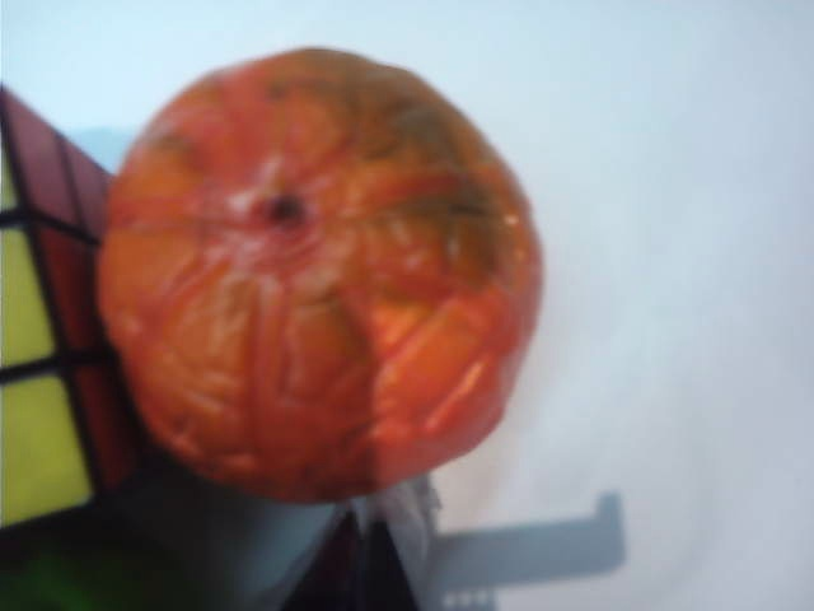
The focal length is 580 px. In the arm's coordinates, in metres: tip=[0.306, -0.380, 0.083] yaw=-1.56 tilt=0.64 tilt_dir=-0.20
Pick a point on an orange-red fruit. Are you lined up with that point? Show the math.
Orange-red fruit: at (321, 273)
Going straight down, the gripper lands at: (349, 488)
Error right in the picture ≈ -0.009 m
Error up in the picture ≈ 0.038 m
Picture right, in the arm's axes = (cos(yaw), sin(yaw)) = (cos(-1.56), sin(-1.56)) = (0.011, -1.000)
Picture up, in the arm's axes = (-sin(yaw), cos(yaw)) = (1.000, 0.011)
Move = error right * picture right + error up * picture up = -0.009 * (0.011, -1.000) + 0.038 * (1.000, 0.011) = (0.038, 0.009) m
New position = tip + move = (0.306, -0.380) + (0.038, 0.009) = (0.344, -0.371) m
Length of the move = sqrt(0.038^2 + 0.009^2) = 0.039 m
Lined up (within 0.02 m)? 0.039 >= 0.02, so no
